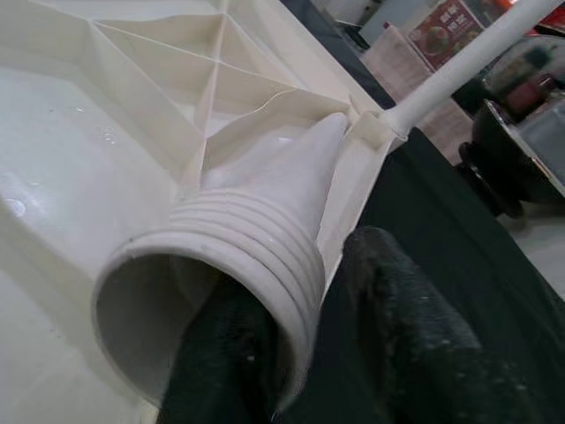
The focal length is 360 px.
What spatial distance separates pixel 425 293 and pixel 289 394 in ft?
0.109

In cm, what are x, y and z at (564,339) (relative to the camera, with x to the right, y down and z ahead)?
(39.2, 18.3, 49.5)

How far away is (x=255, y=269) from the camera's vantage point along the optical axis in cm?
6.4

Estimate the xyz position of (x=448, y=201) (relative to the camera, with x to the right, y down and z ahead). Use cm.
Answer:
(22.4, -0.8, 48.3)

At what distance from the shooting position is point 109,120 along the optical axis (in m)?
0.156

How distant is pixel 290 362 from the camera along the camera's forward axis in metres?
0.068

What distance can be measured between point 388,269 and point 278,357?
2.7 centimetres

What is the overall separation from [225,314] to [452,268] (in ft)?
1.248

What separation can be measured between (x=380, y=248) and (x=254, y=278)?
3.1cm

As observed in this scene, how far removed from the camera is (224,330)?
0.191 feet

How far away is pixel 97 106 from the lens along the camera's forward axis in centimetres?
15.7

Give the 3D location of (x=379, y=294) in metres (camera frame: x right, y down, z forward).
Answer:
(0.018, 0.016, 0.066)

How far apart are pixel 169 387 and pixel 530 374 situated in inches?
17.59

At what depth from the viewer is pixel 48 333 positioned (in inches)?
4.04

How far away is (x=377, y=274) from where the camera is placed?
0.226 feet

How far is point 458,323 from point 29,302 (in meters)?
0.112

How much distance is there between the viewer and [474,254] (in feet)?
1.467

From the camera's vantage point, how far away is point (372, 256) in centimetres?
7.4
